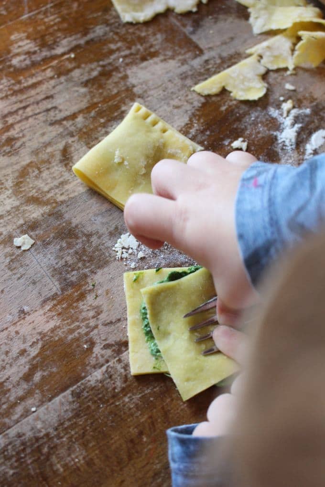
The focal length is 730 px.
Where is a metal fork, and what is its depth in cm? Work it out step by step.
Position in the image: (205, 322)
Edge pixels: (205, 301), (206, 354)
Size in the image = √((206 - 205)² + (354 - 301)²) = 53 px
Real size ≈ 2.4 cm
Depth = focal length × real size / size in the image = 730 × 2.4 / 53 = 33.1 cm
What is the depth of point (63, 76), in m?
0.394
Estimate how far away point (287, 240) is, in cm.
26.6
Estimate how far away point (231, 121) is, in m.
0.386
